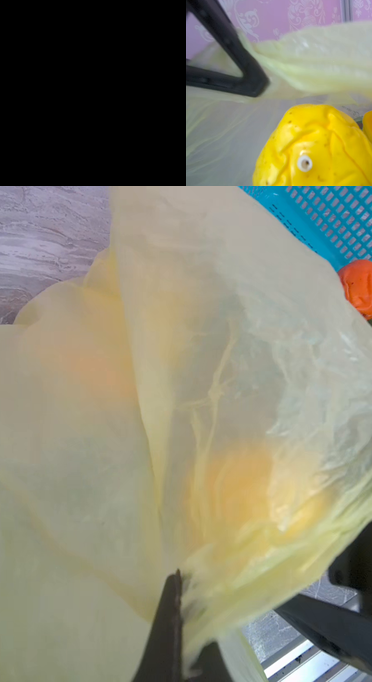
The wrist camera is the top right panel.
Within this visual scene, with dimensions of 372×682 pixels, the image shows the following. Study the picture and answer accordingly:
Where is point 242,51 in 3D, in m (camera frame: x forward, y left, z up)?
(0.096, 0.020, 0.023)

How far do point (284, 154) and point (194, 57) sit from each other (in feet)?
0.27

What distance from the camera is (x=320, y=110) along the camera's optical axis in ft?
0.23

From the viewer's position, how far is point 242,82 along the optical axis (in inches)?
4.02

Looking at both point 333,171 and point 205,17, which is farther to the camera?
point 205,17

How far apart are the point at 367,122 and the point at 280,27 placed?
1.500ft

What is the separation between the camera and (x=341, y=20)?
0.66 meters

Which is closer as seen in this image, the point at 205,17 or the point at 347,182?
the point at 347,182

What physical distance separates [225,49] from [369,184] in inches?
3.78

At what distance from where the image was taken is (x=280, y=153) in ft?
0.21

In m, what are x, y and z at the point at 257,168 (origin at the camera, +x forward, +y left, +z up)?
(0.071, 0.009, -0.032)

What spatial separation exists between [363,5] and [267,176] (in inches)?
28.35

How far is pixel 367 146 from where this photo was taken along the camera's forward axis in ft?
0.20

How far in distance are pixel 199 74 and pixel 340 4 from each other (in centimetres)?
71.1

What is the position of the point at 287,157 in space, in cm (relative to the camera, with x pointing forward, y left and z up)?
(6.1, -0.4, -2.4)

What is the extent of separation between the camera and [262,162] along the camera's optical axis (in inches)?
2.71

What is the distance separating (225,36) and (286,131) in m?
0.06

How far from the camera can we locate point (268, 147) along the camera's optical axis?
0.07m

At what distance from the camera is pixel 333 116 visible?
6.6 cm

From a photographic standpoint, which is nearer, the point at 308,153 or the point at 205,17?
the point at 308,153

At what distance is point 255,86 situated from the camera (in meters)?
0.10
